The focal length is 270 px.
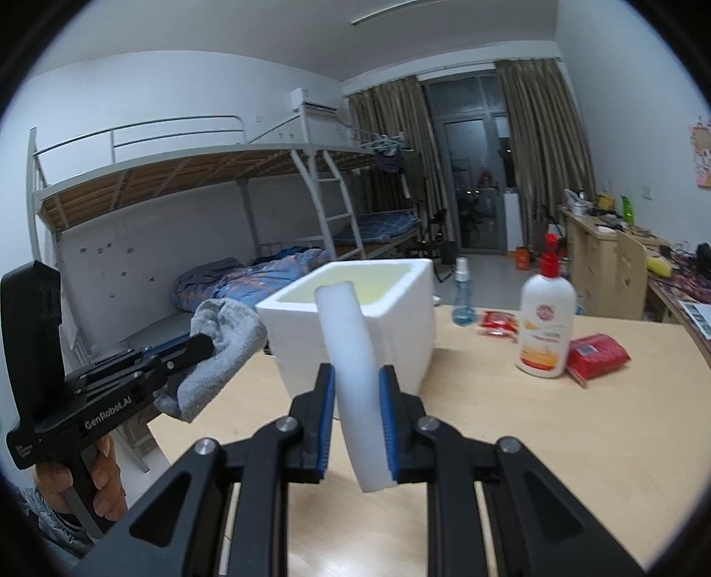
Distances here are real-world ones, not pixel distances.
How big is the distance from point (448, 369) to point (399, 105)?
3.980m

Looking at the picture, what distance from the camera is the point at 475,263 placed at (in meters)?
3.237

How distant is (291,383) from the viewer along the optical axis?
347 millimetres

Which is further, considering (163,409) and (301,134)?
(301,134)

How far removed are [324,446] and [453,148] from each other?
4047 mm

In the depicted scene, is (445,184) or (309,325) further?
(445,184)

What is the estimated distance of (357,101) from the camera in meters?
3.412

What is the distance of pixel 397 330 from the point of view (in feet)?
0.874

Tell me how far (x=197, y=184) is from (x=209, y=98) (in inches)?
42.02

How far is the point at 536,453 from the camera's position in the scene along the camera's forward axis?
0.210m

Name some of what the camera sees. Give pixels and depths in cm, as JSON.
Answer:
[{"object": "white foam strip", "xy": [351, 346], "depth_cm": 12.4}, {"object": "cloth", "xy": [222, 342], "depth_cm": 17.2}, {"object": "small spray bottle", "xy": [462, 298], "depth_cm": 48.6}, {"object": "box", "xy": [400, 329], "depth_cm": 27.2}, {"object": "lotion pump bottle", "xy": [547, 320], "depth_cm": 28.2}]

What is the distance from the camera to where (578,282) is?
183.4 cm

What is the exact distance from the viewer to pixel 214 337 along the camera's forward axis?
0.581 feet

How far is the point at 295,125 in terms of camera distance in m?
2.844

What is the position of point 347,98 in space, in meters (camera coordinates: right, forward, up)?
(-0.137, 3.482, 3.271)

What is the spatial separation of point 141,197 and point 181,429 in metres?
2.099

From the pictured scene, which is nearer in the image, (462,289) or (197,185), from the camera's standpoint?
(462,289)

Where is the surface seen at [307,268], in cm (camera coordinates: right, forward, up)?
(-31.8, 174.4, 22.1)
